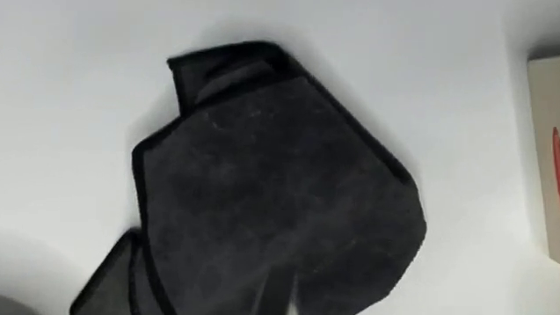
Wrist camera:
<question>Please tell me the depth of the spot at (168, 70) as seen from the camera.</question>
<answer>roughly 39.8 cm</answer>
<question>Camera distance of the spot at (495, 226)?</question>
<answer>roughly 41.3 cm</answer>
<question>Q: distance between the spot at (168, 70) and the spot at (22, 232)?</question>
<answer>roughly 13.2 cm</answer>
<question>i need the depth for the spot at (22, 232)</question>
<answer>roughly 40.6 cm</answer>
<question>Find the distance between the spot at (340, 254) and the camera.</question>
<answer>roughly 38.4 cm</answer>
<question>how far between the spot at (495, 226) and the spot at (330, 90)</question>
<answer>roughly 14.1 cm</answer>
